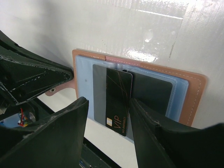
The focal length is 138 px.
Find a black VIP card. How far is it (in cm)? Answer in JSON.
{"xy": [119, 101], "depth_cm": 16.2}
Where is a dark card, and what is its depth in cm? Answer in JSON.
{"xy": [154, 91], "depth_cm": 13.4}
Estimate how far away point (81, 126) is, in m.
0.115
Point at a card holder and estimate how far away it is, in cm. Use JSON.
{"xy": [84, 70], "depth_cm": 18.3}
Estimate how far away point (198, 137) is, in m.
0.039
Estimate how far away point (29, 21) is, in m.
0.240
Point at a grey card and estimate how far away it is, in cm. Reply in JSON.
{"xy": [100, 94], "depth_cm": 17.9}
